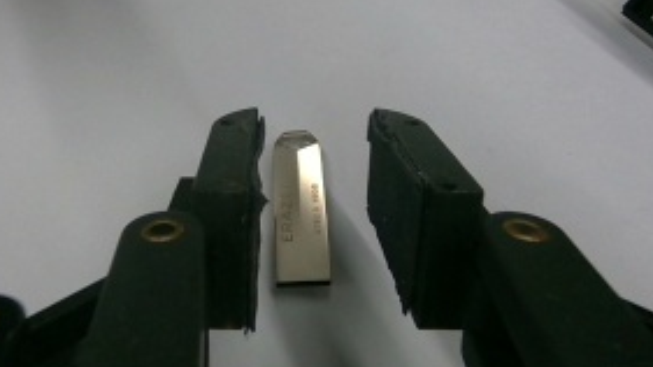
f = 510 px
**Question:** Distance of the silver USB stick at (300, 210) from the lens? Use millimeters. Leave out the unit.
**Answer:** 119

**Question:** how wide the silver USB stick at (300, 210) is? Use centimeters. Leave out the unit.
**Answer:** 1.2

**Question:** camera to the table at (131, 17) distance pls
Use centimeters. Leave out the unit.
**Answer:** 16.4

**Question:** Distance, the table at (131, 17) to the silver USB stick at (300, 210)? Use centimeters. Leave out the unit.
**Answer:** 8.8

